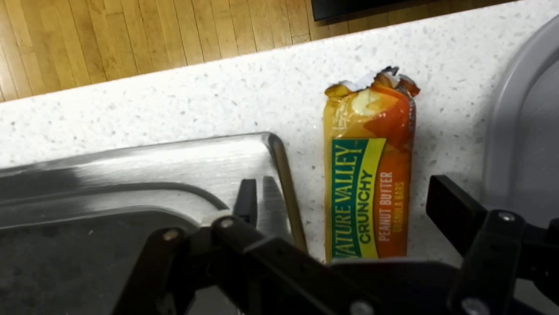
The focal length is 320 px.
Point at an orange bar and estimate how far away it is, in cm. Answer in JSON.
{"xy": [370, 179], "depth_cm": 15.0}
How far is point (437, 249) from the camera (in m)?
0.179
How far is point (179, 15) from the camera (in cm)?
101.4
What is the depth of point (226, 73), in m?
0.174
